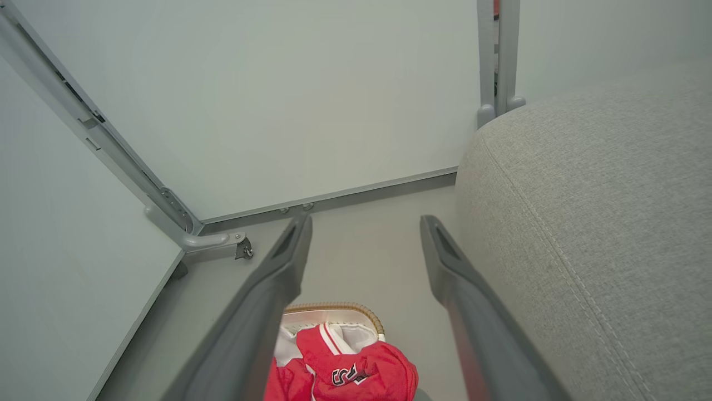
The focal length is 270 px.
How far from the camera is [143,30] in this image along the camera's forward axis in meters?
0.595

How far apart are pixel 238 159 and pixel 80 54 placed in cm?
43.5

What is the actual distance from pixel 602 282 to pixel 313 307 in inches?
16.27

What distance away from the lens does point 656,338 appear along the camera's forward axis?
162 mm

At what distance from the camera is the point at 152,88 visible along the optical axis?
0.696 m

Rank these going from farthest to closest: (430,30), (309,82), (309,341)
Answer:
(309,82), (430,30), (309,341)

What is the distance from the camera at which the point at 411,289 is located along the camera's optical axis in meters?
0.641

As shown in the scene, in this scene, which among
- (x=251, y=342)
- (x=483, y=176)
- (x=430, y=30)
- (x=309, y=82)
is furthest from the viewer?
(x=309, y=82)

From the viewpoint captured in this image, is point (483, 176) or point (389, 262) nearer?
point (483, 176)

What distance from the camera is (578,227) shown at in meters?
0.233

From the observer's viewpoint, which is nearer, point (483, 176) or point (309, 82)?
point (483, 176)

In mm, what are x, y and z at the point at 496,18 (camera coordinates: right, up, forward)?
(295, 422, 562)

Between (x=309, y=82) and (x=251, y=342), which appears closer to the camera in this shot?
(x=251, y=342)

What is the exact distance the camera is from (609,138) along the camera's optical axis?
275mm

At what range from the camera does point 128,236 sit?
0.746m

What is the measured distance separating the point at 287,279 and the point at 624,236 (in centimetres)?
26.0

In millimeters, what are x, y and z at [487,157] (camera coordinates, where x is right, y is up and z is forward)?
(180, 86, 375)

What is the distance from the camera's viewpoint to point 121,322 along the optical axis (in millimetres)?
677

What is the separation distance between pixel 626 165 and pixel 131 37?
92.3cm

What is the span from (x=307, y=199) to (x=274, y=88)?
348mm

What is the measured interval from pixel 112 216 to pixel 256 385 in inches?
35.50

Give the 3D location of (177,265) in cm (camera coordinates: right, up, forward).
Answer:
(-58.9, -14.9, 89.6)

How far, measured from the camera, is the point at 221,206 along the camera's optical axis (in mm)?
964
